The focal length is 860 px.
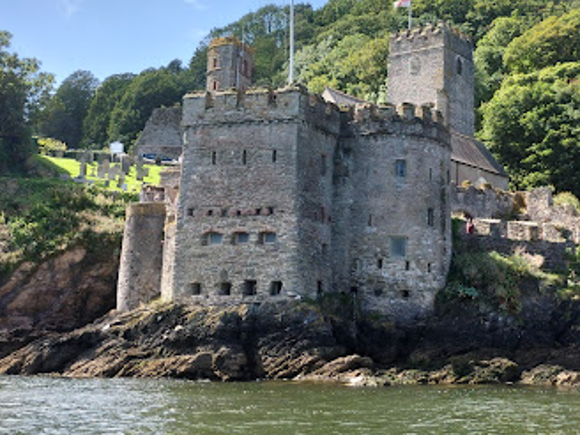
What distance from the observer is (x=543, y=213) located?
46.4m

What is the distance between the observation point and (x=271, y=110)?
3925 centimetres

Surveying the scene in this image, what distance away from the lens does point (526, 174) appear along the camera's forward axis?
57.0m

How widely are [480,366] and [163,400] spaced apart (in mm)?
13236

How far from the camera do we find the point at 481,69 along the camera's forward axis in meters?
74.5

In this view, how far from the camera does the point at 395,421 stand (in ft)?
69.8

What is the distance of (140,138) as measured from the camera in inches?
3172

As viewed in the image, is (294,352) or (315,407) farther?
(294,352)

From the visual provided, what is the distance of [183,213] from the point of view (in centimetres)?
3971

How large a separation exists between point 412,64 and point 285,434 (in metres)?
44.6

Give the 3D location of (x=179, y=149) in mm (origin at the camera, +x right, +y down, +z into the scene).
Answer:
(-9467, -5892, 75493)

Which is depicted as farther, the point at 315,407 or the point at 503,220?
the point at 503,220

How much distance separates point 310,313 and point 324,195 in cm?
649

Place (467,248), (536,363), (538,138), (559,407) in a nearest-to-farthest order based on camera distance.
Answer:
(559,407), (536,363), (467,248), (538,138)

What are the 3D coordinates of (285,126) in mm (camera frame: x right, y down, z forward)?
(-167, -4116, 38933)

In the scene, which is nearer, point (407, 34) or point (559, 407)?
point (559, 407)

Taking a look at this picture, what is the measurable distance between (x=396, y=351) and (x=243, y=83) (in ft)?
68.7

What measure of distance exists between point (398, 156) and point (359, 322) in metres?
8.15

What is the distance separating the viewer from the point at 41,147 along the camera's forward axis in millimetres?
68083

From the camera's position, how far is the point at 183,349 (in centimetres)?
3598

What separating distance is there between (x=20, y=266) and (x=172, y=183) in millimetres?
9222

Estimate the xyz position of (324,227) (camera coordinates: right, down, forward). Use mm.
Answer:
(1621, 451, 39690)

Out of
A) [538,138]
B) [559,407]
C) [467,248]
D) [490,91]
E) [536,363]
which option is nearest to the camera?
[559,407]
